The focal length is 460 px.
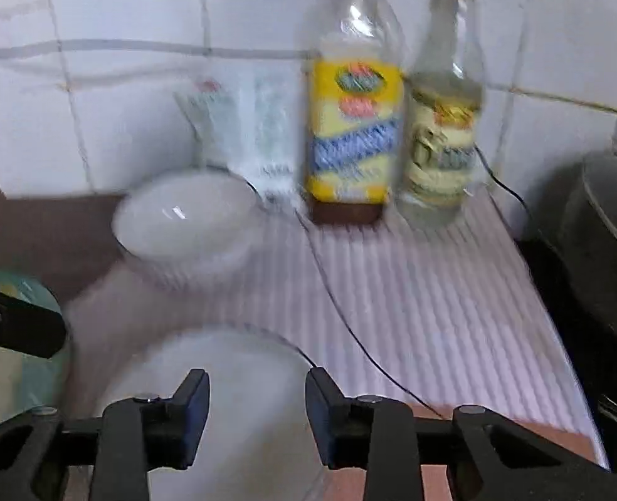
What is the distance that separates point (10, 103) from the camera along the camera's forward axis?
421 mm

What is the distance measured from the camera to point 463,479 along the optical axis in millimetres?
76

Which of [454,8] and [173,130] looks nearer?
[454,8]

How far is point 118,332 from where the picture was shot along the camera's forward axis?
33.7cm

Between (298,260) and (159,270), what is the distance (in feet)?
0.429

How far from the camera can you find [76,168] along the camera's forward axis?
480 millimetres

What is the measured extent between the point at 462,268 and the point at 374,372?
14.9cm

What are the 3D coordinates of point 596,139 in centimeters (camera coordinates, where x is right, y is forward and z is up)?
(34.0, 46.0, 13.3)

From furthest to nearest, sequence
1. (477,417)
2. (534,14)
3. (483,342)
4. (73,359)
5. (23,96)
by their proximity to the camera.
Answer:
1. (23,96)
2. (534,14)
3. (483,342)
4. (73,359)
5. (477,417)

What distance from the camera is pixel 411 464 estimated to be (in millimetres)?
70

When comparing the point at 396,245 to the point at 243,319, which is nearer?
the point at 243,319

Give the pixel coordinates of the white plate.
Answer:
(238, 406)

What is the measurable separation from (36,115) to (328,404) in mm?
486

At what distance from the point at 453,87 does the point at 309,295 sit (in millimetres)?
217

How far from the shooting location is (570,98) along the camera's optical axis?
432mm

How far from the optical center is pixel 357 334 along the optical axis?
34.8 centimetres

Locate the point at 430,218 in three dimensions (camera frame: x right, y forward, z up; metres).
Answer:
(0.121, 0.449, 0.032)

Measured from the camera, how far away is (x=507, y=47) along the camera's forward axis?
40.4cm
